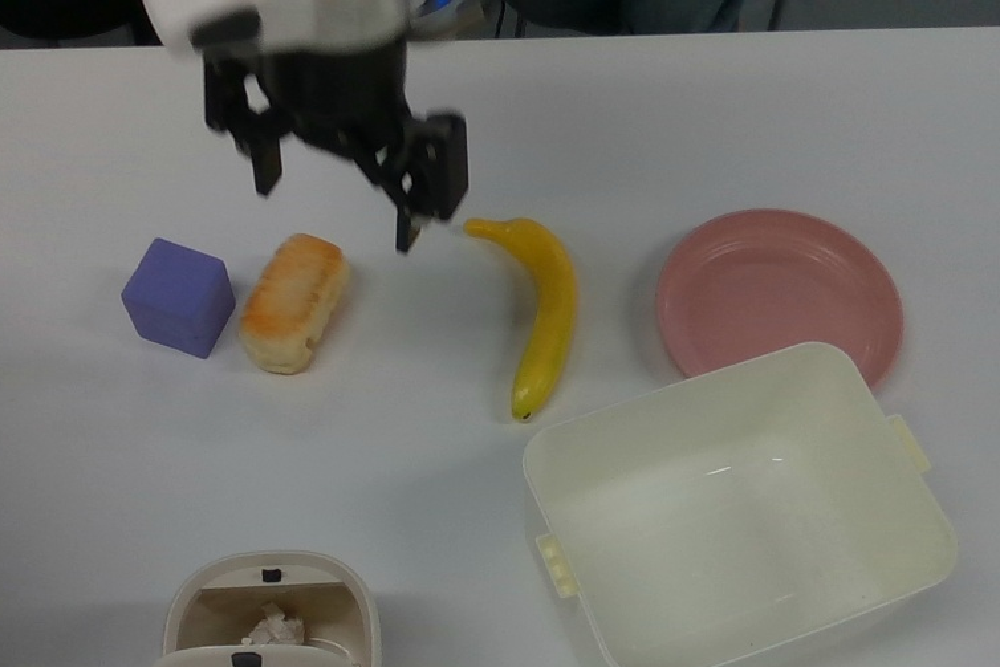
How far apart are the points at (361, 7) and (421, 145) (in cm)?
9.5
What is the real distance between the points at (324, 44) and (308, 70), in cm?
1.6
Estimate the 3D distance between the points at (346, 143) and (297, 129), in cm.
3.0
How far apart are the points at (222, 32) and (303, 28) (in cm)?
3.6
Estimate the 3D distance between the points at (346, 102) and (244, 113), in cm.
11.4
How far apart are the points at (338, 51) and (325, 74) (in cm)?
1.6
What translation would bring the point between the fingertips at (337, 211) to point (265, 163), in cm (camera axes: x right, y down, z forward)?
-4.0, -2.4, -1.7
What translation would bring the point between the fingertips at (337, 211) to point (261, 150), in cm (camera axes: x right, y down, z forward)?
-4.0, -2.8, -2.9
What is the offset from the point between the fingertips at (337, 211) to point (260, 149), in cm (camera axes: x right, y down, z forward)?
-4.1, -2.9, -2.9
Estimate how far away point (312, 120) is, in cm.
62.7
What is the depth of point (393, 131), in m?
0.611
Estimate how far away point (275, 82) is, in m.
0.577
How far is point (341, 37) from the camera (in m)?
0.552
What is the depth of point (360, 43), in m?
0.551
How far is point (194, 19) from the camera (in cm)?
51.0
